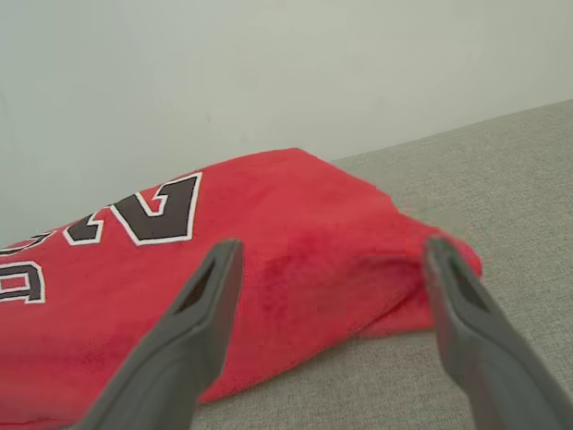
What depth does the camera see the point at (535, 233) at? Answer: around 9.7 inches
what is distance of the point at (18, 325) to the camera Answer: around 9.6 inches
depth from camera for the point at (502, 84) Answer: around 20.8 inches
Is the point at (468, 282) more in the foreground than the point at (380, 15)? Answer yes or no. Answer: yes
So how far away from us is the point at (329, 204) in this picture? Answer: around 8.9 inches
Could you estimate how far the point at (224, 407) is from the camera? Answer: around 8.5 inches
